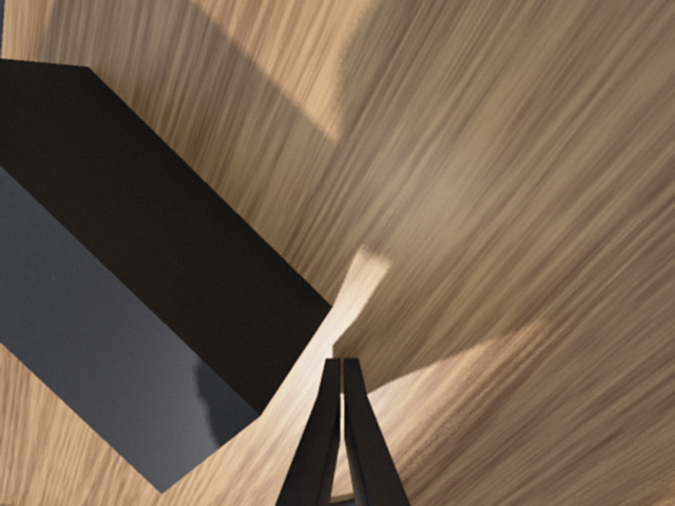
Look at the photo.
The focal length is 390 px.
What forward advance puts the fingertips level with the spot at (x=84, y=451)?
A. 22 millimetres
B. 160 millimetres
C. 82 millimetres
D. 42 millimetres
D. 42 millimetres
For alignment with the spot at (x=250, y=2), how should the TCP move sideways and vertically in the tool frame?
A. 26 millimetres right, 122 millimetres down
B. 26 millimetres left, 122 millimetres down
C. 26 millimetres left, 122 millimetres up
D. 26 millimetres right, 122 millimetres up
C. 26 millimetres left, 122 millimetres up
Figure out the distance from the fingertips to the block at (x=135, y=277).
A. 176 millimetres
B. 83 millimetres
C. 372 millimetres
B. 83 millimetres
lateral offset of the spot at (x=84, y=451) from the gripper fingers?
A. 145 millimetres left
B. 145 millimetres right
A. 145 millimetres left
